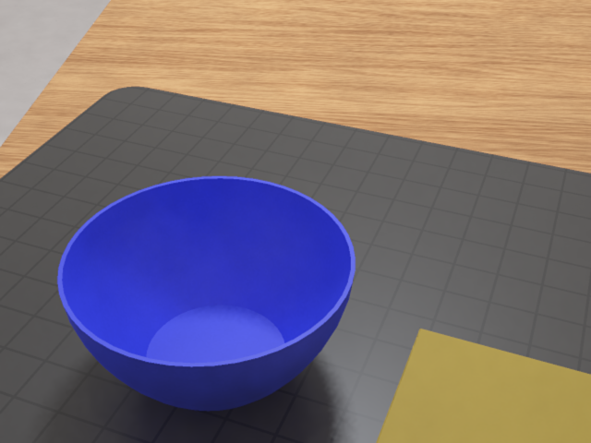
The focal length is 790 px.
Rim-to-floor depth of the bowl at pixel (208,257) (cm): 4.5
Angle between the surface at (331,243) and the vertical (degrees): 13
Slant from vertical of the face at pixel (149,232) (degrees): 20
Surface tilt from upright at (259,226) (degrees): 21
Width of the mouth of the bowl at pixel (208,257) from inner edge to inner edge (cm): 9.5
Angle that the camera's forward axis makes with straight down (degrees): 53
